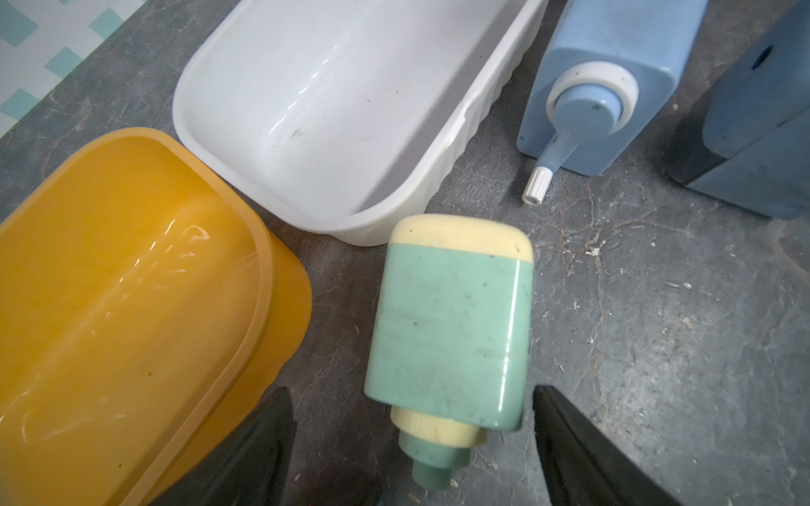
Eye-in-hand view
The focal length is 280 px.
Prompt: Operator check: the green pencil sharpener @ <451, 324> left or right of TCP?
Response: right

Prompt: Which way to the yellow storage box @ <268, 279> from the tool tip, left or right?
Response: left

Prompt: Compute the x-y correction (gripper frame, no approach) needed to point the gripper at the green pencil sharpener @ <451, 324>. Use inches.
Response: 0.5 inches right / 1.0 inches up

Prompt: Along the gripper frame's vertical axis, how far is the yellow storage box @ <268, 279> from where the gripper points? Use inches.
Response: 0.8 inches up

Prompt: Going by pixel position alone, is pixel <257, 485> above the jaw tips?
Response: no

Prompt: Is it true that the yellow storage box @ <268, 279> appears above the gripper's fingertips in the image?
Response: yes

